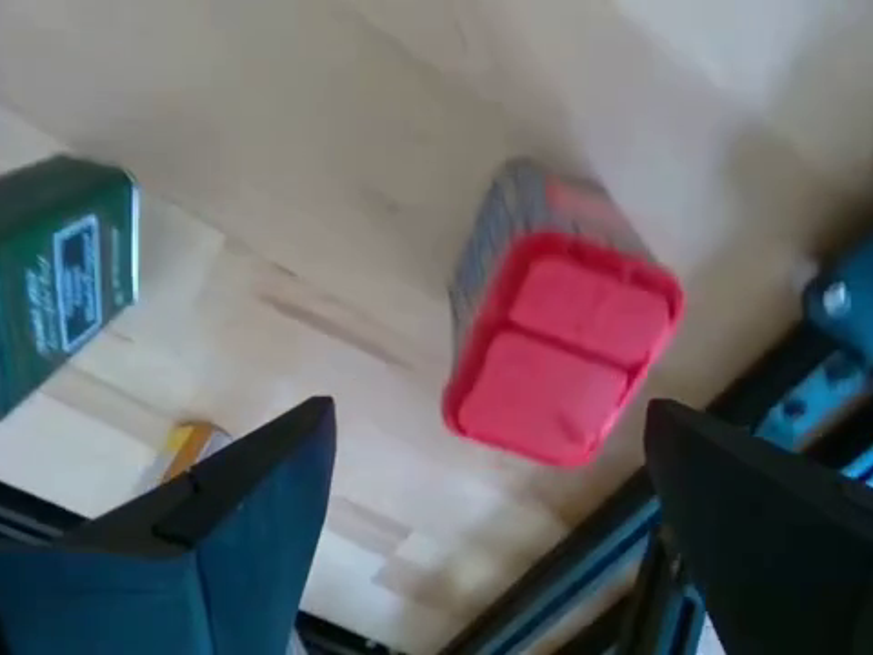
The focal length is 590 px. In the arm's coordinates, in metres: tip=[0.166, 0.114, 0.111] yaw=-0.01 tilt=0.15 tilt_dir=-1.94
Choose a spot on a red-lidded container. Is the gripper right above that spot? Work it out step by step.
Red-lidded container: at (562, 357)
Going straight down, the gripper lands at: (494, 308)
Offset right in the picture ~ 0.018 m
Offset up in the picture ~ -0.013 m
Picture right, in the arm's axes = (cos(yaw), sin(yaw)) = (cos(-0.01), sin(-0.01)) = (1.000, -0.010)
Picture up, in the arm's axes = (-sin(yaw), cos(yaw)) = (0.010, 1.000)
Move = offset right * picture right + offset up * picture up = 0.018 * (1.000, -0.010) + (-0.013) * (0.010, 1.000) = (0.018, -0.013) m
New position = tip + move = (0.166, 0.114) + (0.018, -0.013) = (0.184, 0.101) m
Length of the move = sqrt(0.018**2 + (-0.013)**2) = 0.022 m
Lined up (within 0.02 m)? 0.022 >= 0.02, so no
